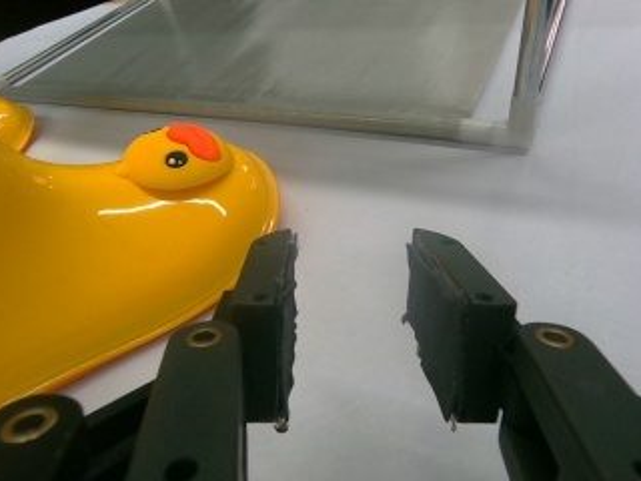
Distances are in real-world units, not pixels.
(1) What's the straight distance from the point at (503, 99) over to the point at (519, 75)?
Solution: 5.3cm
(2) What's the straight distance from the point at (107, 193) over to the point at (499, 233)?
Solution: 16.0cm
(3) What's the straight distance from the point at (267, 91) over to the point at (599, 21)?
Solution: 22.0cm
(4) Is the point at (371, 293) at a shallower depth than the point at (267, 91)?
Solution: Yes
